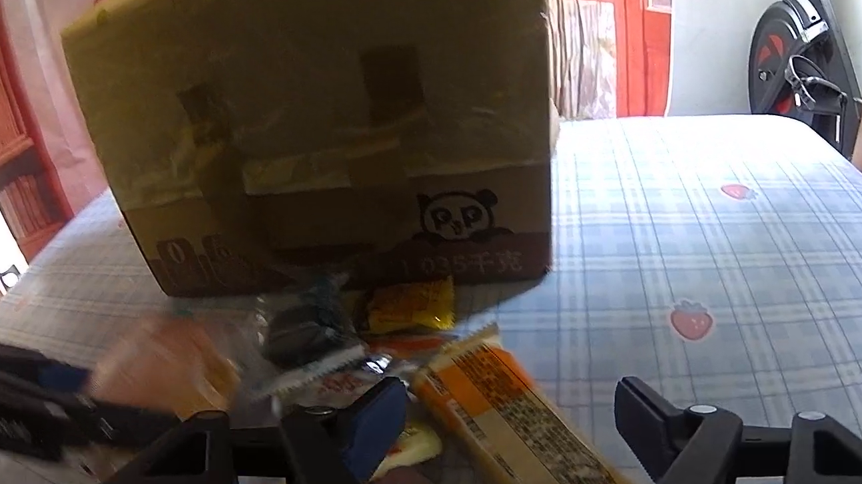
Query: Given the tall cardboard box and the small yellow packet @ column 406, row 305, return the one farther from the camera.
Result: the small yellow packet
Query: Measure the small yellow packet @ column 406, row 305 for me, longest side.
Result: 5.0 centimetres
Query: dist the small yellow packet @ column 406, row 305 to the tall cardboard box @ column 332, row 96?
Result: 12.0 centimetres
